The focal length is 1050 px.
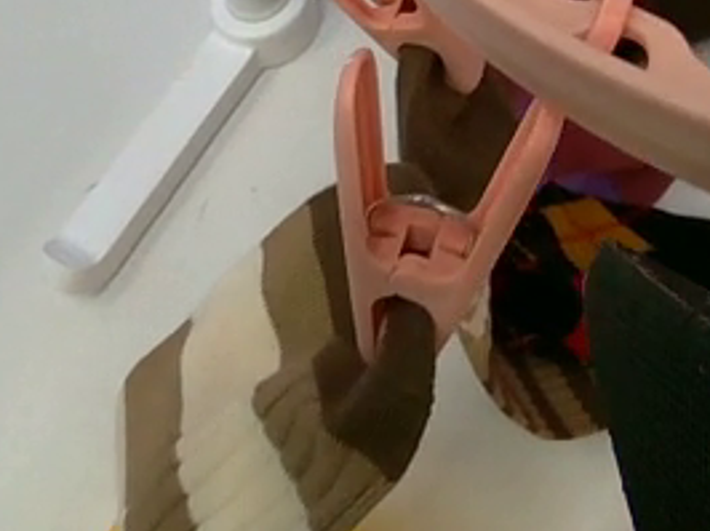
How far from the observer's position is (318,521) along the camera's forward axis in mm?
179

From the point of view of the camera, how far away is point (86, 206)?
0.520 m

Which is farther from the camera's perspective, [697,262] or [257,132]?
[257,132]

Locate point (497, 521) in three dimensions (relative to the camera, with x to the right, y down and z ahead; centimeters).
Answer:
(5.6, 10.1, 43.9)

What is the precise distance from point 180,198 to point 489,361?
0.192m

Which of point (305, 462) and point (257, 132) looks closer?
point (305, 462)

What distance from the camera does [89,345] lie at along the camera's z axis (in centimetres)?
51.4

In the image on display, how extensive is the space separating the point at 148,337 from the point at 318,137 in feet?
0.431

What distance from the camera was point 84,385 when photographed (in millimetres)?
506

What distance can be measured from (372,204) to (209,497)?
63mm

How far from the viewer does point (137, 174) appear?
52.3 centimetres

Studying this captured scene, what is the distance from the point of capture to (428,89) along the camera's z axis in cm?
21.2

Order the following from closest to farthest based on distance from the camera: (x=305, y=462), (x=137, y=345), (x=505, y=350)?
1. (x=305, y=462)
2. (x=505, y=350)
3. (x=137, y=345)

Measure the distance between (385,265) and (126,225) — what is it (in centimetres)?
35.6

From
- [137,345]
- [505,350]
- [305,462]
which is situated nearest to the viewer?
[305,462]

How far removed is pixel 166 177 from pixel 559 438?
0.747ft

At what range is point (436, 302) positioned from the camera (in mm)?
180

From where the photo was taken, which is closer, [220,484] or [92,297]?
[220,484]

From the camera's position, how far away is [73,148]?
1.859ft

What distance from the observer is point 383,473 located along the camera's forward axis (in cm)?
17.7

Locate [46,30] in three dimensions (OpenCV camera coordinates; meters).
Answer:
(-0.186, -0.141, 0.608)

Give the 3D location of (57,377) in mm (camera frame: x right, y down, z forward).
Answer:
(-146, 54, 512)

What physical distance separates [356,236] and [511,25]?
0.059m
